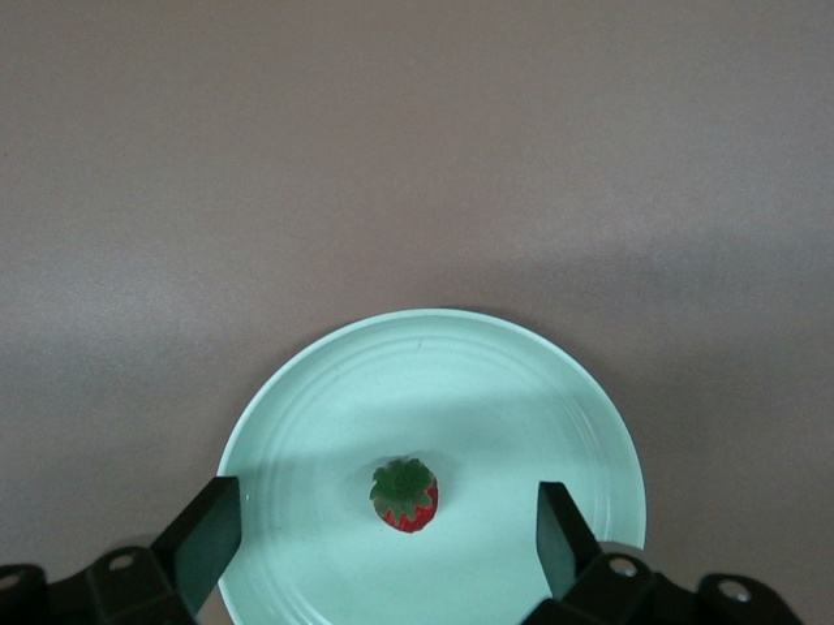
pre-approach fingertip alignment for the pale mint-green plate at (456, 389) = 2.8 cm to the right, 2.0 cm up.
the strawberry ahead of fingertips along the approach axis = 5.9 cm.
